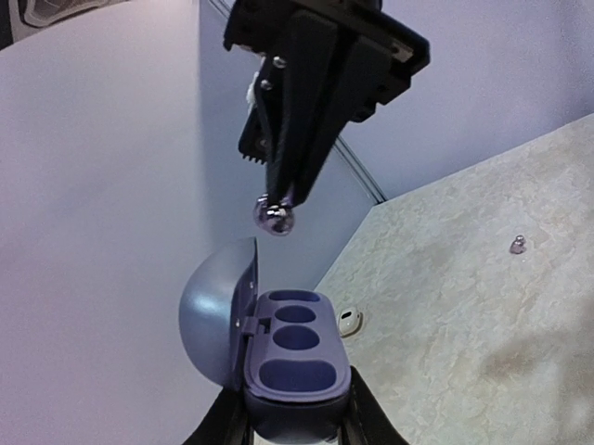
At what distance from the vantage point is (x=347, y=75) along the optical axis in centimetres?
12.1

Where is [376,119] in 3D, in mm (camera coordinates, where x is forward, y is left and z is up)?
(827, -227, 274)

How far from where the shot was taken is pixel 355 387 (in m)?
0.08

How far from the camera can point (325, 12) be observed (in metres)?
0.11

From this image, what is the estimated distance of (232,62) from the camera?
0.82 metres

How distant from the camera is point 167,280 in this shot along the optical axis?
1.898 feet

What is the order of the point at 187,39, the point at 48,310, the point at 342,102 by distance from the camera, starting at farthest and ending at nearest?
the point at 187,39
the point at 48,310
the point at 342,102

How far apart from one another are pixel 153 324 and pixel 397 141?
75.0 cm

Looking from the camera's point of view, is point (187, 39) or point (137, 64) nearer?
point (137, 64)

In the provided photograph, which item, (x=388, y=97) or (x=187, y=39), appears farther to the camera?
(x=187, y=39)

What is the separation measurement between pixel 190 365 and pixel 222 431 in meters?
0.58

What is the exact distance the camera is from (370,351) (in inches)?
16.45

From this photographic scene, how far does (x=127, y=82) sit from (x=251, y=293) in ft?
2.42

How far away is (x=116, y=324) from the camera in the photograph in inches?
19.64

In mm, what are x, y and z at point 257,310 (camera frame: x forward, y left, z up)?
(100, 12, -30)

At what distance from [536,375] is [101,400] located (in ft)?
2.13

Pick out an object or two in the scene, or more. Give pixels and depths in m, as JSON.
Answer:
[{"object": "purple earbud", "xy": [275, 219], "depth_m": 0.127}, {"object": "open purple case", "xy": [295, 362], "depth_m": 0.073}]

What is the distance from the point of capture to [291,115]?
12.1cm
